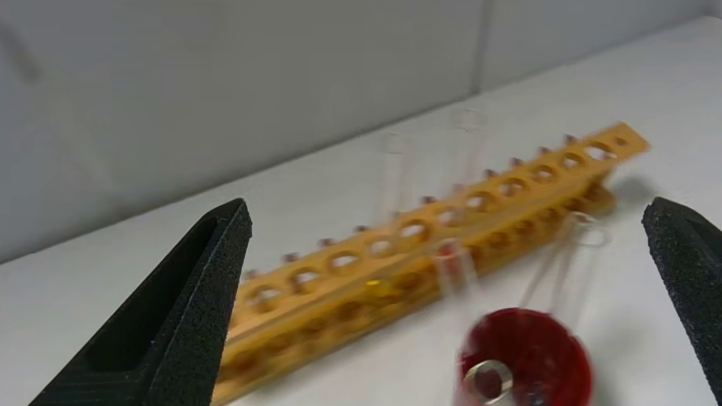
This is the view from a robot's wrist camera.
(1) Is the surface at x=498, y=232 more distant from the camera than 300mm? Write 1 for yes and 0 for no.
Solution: 1
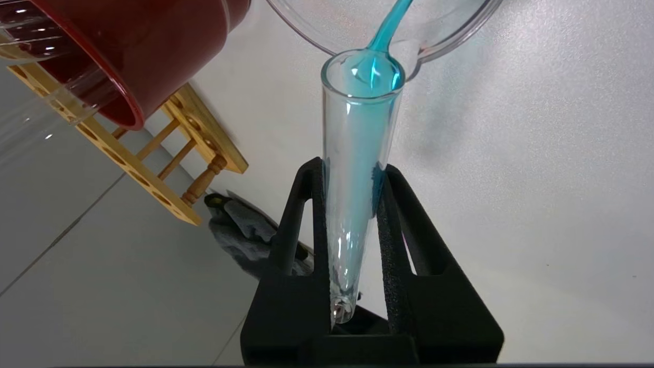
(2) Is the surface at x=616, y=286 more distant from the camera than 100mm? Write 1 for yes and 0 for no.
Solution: 1
